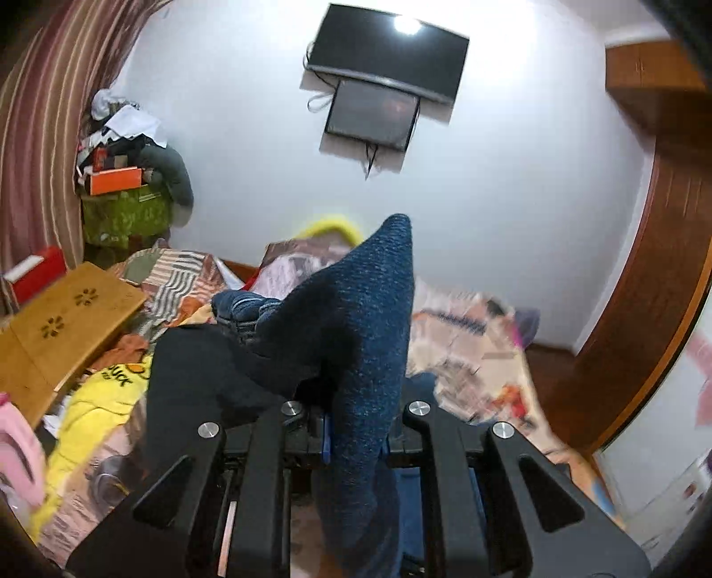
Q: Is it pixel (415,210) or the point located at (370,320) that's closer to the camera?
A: the point located at (370,320)
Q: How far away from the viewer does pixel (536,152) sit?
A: 1135mm
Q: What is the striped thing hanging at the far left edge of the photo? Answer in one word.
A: Curtain
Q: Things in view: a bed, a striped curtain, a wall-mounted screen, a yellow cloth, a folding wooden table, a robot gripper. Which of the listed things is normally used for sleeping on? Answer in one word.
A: Bed
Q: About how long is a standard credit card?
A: A standard credit card is about 8.6 centimetres long.
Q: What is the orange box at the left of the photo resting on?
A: The orange box is resting on top of a green container.
